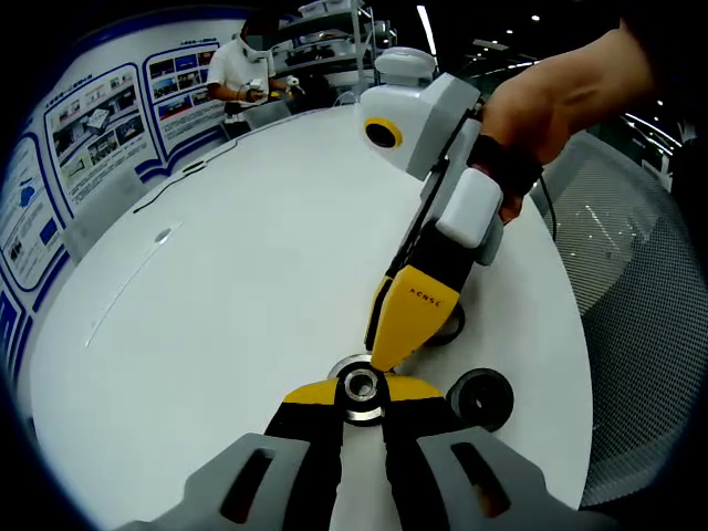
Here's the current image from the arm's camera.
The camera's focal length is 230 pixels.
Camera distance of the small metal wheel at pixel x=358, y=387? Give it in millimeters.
125 mm
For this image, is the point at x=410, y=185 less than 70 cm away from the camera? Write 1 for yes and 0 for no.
1
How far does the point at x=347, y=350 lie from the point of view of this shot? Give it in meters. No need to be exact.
0.16 m
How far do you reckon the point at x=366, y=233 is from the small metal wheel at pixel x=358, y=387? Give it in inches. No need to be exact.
6 in
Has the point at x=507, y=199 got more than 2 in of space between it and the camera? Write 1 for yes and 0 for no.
1
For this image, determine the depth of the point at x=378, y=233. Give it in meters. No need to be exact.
0.24 m
